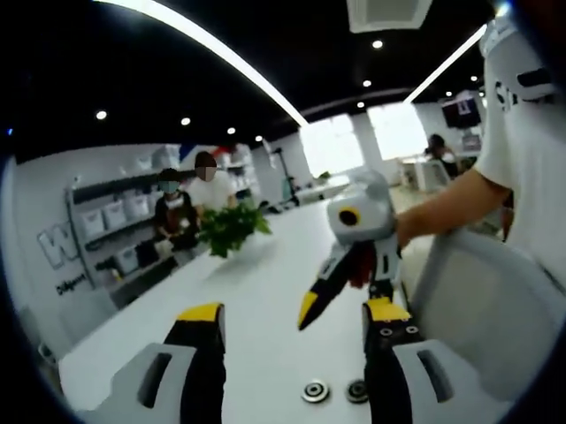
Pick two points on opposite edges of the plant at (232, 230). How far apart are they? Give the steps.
Actual span: about 18.9 cm
Edge pixels: (221, 209), (241, 245)
Span in the image = sqrt((241 - 221)^2 + (245 - 209)^2) = 41 px
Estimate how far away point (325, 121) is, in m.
4.779
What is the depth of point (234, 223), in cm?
79.6
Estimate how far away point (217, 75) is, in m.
2.167
